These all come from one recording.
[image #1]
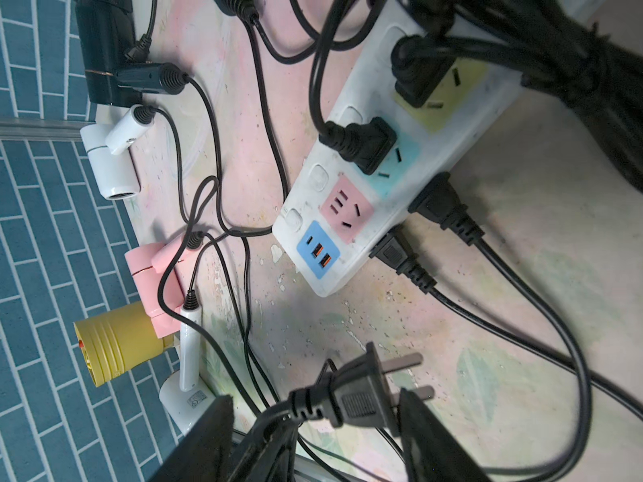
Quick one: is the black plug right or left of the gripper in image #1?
right
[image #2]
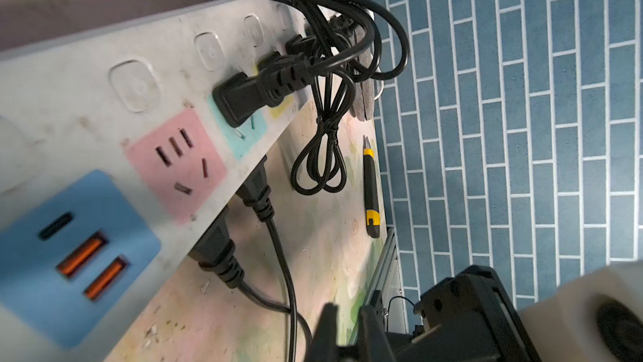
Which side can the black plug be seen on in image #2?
left
